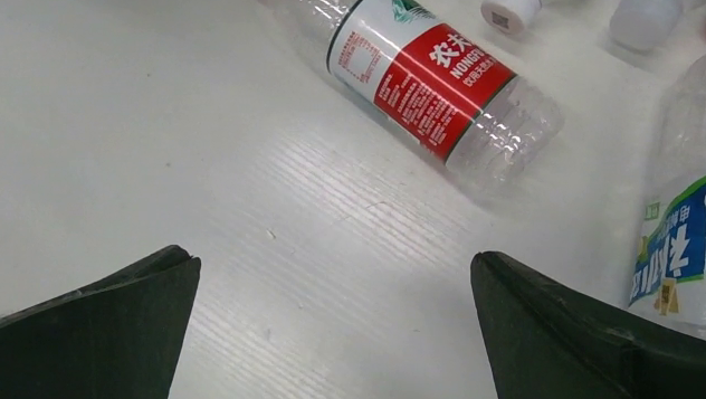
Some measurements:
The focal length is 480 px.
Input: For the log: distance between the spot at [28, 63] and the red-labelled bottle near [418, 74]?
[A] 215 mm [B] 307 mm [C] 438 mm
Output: B
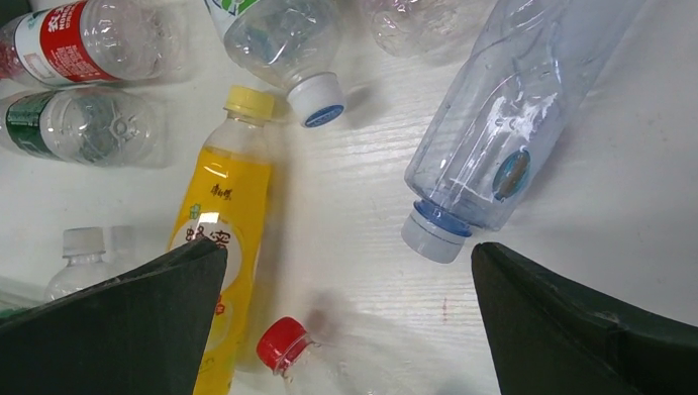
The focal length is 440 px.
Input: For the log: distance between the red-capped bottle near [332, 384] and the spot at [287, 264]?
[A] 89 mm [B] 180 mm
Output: A
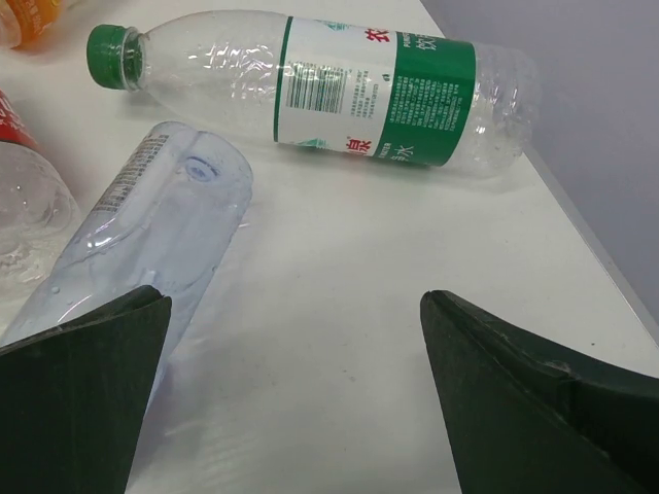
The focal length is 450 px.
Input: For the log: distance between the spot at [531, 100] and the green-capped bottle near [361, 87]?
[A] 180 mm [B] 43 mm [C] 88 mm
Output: C
